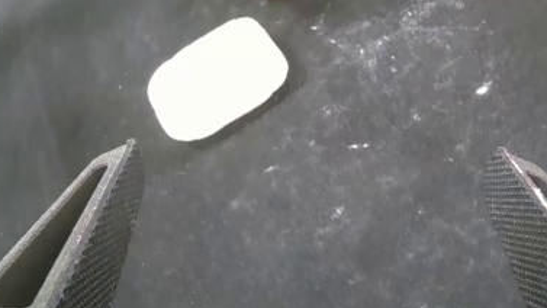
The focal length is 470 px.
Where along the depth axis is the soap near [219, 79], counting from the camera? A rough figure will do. 12 in
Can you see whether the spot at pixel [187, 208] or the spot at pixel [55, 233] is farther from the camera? the spot at pixel [187, 208]
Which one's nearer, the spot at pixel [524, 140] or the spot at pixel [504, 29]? the spot at pixel [524, 140]
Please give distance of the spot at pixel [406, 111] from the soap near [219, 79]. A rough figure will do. 5 in
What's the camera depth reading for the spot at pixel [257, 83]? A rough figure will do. 12 in
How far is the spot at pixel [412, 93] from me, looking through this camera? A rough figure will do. 11 in
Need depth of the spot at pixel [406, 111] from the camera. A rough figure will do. 10 in
